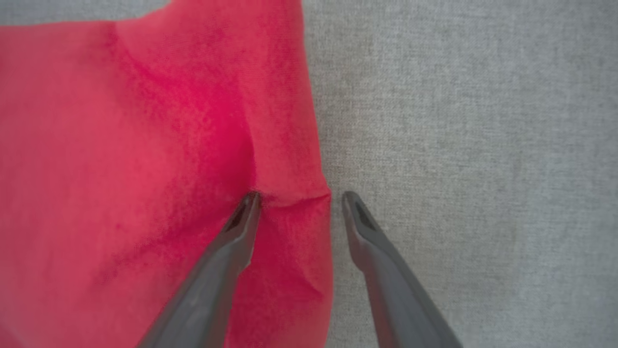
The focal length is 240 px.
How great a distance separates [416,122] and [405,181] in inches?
0.97

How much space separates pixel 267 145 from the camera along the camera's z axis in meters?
0.098

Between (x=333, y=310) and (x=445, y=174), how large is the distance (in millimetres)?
77

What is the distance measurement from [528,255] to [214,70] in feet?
0.500

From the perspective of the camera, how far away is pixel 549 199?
9.6cm

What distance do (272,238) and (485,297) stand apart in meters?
0.097

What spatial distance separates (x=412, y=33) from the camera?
0.097m

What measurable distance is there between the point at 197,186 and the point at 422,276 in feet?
0.340

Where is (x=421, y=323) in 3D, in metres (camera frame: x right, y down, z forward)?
(0.027, 0.036, 0.055)

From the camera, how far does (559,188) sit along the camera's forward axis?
0.095 meters

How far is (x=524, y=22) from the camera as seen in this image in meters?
0.094

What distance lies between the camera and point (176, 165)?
0.325 feet

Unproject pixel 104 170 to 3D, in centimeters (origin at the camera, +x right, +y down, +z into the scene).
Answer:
(-8.6, -0.1, 9.8)

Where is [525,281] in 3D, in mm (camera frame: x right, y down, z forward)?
(94, 47, 100)

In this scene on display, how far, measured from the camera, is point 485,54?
0.313 ft

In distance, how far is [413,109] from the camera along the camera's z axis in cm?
9.8

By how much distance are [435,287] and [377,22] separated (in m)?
0.116

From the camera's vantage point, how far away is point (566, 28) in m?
0.093
